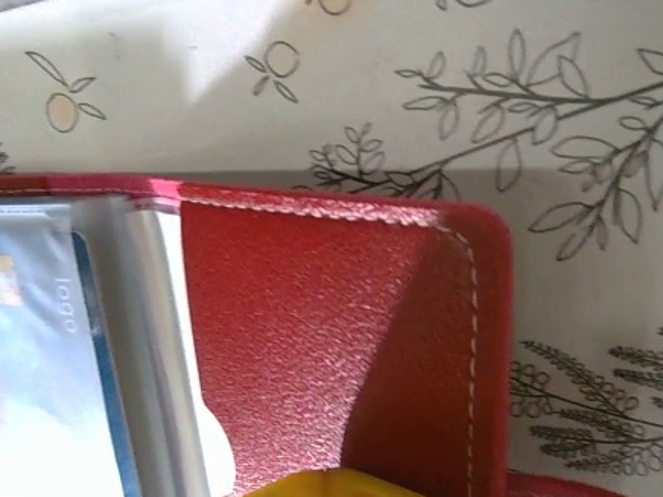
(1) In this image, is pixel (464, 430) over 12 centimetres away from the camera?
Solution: No
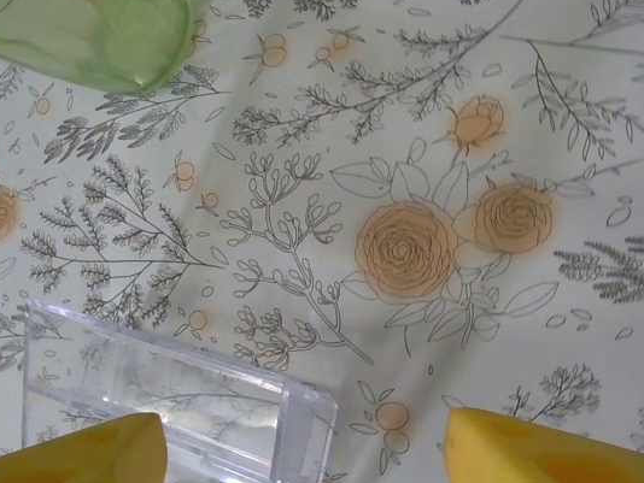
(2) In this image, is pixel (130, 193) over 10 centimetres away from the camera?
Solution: Yes
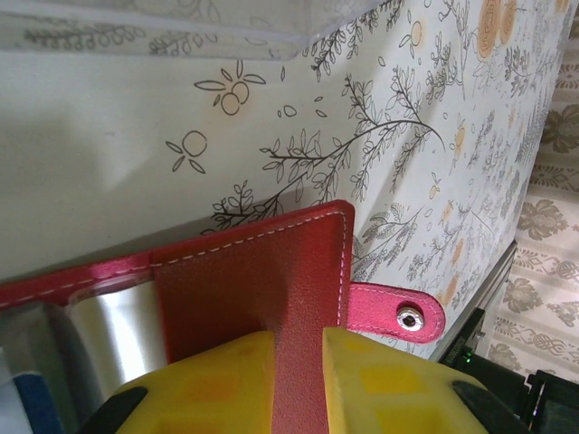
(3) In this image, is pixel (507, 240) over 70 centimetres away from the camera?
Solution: No
